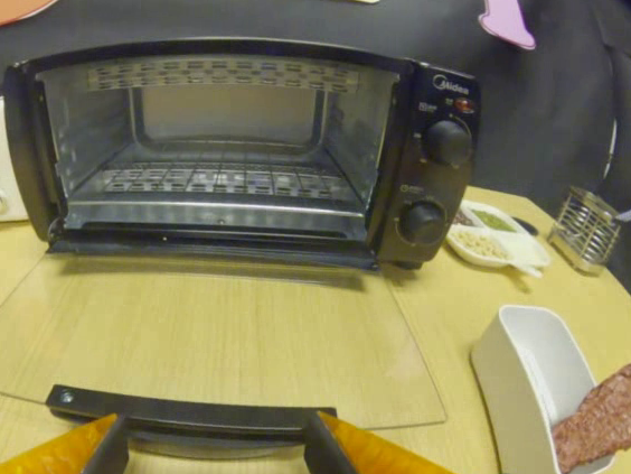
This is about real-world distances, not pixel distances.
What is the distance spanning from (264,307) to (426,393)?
131 millimetres

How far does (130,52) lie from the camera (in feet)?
0.597

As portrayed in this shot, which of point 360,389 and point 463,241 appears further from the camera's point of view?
point 463,241

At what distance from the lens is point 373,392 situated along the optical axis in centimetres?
19.3

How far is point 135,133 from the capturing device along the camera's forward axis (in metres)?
0.401

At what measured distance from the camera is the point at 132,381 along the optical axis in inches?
6.42

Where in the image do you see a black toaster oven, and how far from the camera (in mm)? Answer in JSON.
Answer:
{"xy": [436, 167], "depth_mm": 250}

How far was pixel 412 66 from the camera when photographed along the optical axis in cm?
21.5

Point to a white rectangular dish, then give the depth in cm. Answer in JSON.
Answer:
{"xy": [519, 386], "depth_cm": 16.3}

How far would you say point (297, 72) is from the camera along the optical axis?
0.921 feet

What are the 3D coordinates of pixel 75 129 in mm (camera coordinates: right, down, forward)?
(-191, -114, 242)

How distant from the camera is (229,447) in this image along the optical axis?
0.133 meters

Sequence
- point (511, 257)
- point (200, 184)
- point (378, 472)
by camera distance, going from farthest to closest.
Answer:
point (511, 257), point (200, 184), point (378, 472)

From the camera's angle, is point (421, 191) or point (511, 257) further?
point (511, 257)

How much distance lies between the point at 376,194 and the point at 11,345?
0.942ft

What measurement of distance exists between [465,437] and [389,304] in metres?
0.136

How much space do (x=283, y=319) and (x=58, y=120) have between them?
0.245 m

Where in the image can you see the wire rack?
(214, 179)

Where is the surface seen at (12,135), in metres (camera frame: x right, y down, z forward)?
(-0.209, -0.098, 0.184)

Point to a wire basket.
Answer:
(583, 229)

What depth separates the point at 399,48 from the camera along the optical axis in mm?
564
